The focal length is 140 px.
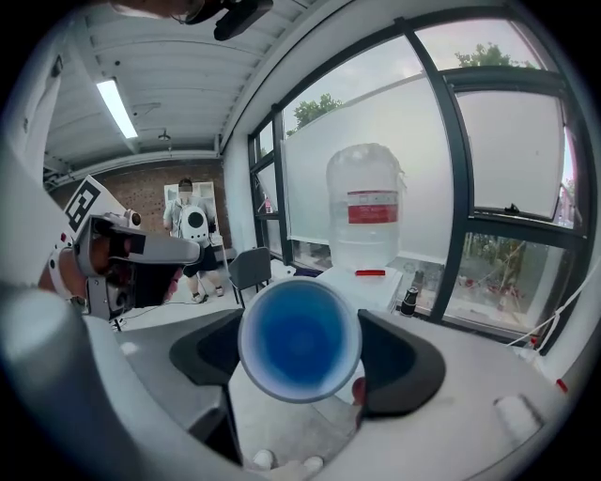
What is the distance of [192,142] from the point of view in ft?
7.162

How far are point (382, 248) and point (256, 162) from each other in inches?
98.74

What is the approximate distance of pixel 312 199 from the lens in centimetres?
142.4

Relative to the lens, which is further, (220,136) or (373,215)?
(220,136)

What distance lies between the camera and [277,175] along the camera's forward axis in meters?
1.668

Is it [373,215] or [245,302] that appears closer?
[373,215]

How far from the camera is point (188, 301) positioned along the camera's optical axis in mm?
1684

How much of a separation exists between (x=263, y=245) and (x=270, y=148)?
5.442 ft

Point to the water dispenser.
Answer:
[364,264]

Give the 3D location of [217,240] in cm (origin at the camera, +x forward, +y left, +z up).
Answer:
(262.9, 169.0, -1.6)

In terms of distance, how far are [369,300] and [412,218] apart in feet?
2.298

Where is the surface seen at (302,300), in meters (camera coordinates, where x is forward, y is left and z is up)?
(0.088, -0.001, -0.039)

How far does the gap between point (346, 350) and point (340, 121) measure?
56.05 inches

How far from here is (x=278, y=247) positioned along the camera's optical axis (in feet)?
7.583

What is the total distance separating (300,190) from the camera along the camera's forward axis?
153.4 centimetres

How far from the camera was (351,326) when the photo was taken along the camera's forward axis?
0.073m

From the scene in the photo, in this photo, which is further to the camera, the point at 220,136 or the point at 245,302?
the point at 220,136

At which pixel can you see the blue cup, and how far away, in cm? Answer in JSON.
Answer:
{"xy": [298, 340], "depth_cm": 8.6}

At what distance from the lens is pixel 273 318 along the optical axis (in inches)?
3.29
